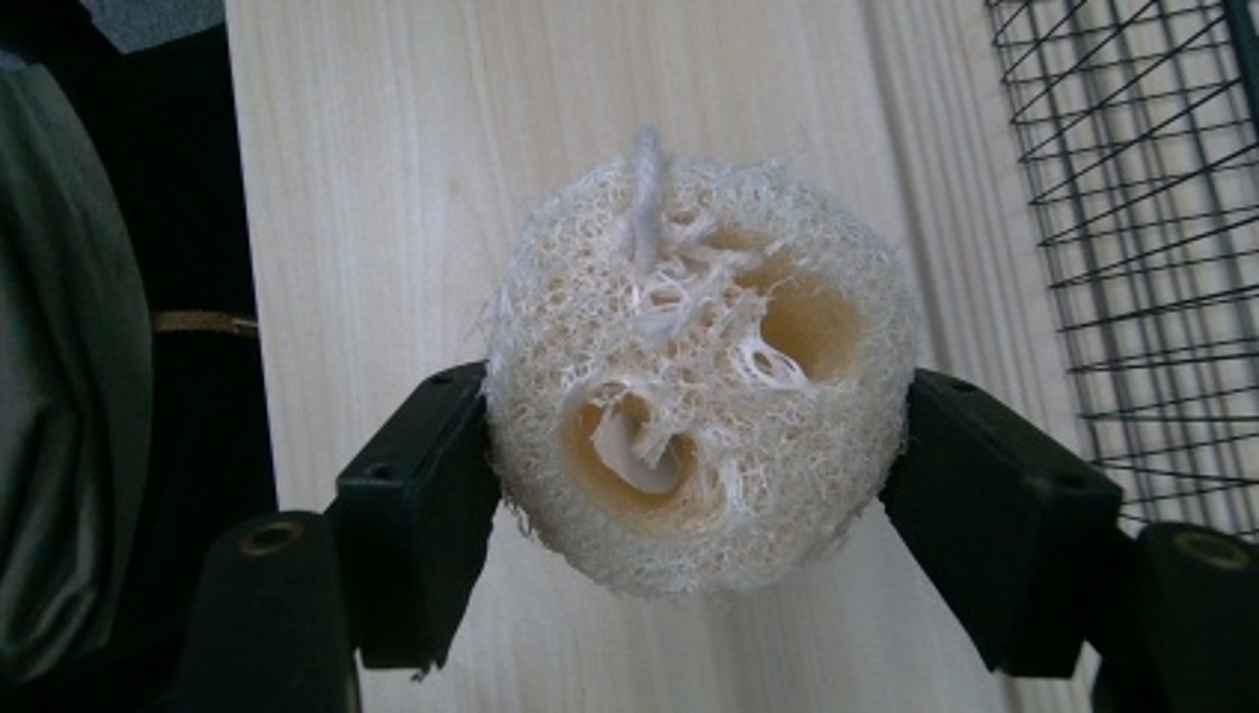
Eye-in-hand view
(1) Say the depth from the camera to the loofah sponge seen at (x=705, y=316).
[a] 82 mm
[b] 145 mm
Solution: [a]
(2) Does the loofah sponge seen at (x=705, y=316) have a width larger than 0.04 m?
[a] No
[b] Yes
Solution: [b]
